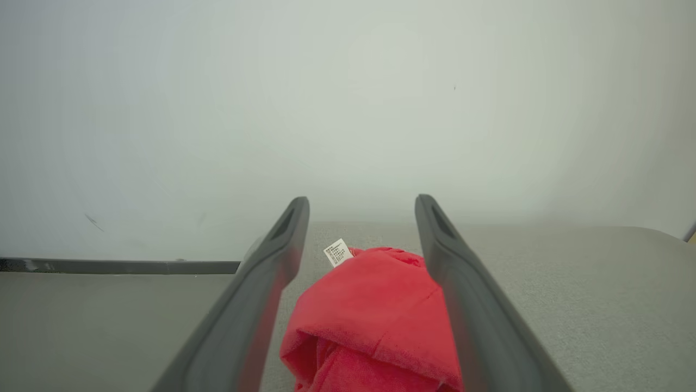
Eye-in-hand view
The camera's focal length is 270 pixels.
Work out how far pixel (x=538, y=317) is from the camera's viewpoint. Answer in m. 0.362 m
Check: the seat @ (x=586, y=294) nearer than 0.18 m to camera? No
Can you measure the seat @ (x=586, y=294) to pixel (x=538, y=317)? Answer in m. 0.137 m
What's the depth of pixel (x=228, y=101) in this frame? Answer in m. 0.601 m
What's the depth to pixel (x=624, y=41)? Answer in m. 0.598 m
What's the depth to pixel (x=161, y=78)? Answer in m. 0.563 m
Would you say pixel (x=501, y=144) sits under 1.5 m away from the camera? Yes
